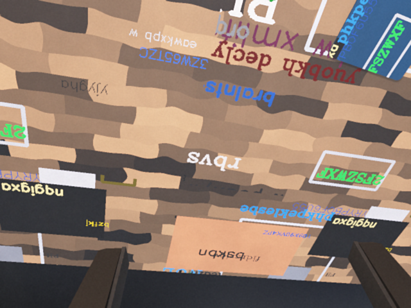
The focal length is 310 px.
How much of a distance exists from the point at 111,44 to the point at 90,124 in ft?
0.176

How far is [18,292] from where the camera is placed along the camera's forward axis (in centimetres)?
130.6

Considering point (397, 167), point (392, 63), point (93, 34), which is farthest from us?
point (397, 167)

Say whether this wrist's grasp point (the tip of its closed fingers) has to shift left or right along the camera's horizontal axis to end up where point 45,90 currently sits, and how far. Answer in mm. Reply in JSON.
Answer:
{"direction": "left", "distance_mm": 107}

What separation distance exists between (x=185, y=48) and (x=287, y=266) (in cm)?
22.6

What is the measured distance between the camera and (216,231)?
263 mm

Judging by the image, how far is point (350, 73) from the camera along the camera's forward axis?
193 mm

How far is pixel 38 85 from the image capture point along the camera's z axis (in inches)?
7.17

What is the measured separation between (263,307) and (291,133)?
152.7 cm

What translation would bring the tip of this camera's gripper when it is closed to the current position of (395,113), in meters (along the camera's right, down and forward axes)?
(0.118, -0.061, 0.107)

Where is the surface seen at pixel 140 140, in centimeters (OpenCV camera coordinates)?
(-4.4, -0.9, 20.8)

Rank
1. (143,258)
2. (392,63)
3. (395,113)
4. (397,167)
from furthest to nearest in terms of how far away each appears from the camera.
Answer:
(143,258)
(397,167)
(395,113)
(392,63)

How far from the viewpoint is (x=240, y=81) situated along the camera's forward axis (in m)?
0.191

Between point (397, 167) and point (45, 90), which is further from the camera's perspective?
point (397, 167)

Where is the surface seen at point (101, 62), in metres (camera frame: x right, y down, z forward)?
(-0.059, -0.052, 0.178)

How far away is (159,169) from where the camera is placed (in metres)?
0.223

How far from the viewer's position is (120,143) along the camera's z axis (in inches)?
8.20

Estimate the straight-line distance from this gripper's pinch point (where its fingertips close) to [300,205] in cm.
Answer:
16.3

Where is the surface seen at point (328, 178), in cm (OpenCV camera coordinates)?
(9.4, 1.9, 24.0)

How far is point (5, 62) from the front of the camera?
0.173 meters

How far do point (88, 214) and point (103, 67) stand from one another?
11.9 centimetres

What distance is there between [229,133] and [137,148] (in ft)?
0.206

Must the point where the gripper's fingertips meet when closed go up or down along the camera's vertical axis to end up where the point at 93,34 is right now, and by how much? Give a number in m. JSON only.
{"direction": "up", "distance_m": 0.098}

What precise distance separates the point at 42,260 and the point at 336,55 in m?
0.276

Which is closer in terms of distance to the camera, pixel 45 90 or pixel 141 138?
pixel 45 90

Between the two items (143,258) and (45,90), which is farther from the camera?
(143,258)

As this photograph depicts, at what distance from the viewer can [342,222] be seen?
269mm
